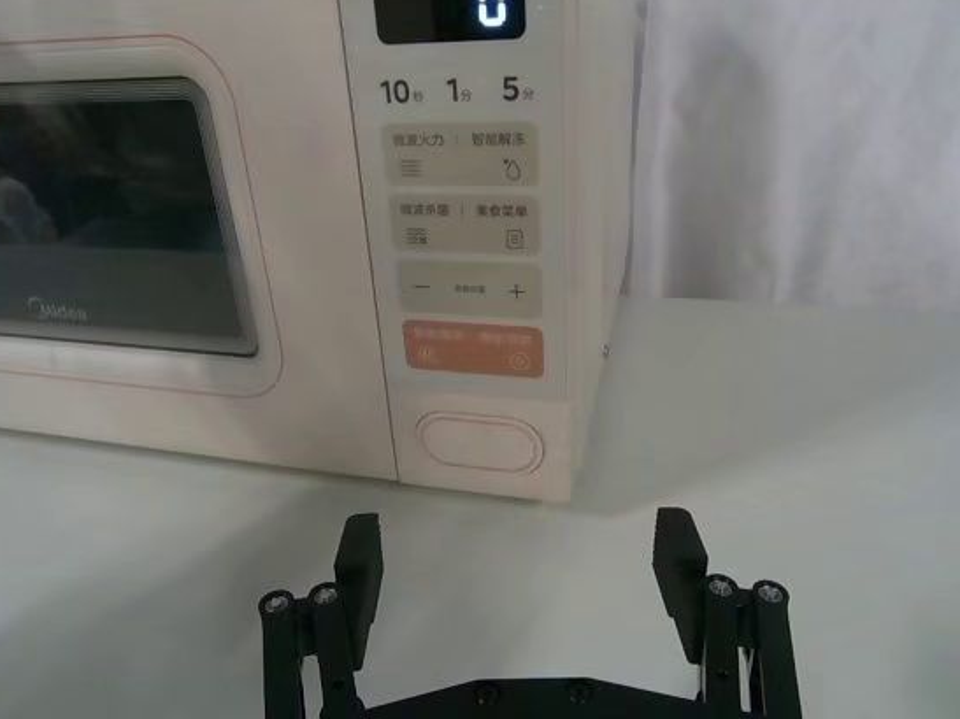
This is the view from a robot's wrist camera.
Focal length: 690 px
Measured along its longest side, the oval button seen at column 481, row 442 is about 5.6 cm.
